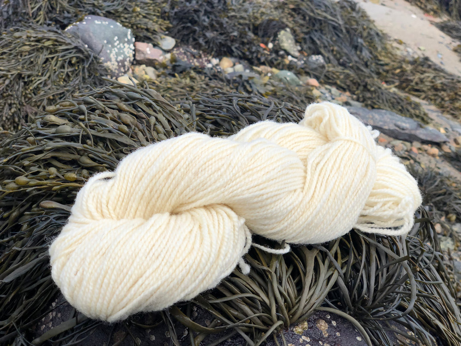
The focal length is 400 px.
Verify: width of the cream-colored yarn @ (218, 205) > 4 cm?
(A) Yes (B) No
Answer:
(A)
Distance from camera: which is greater, the gray rock @ (398, 125) or the cream-colored yarn @ (218, 205)?
(A) the gray rock (B) the cream-colored yarn
Answer:
(A)
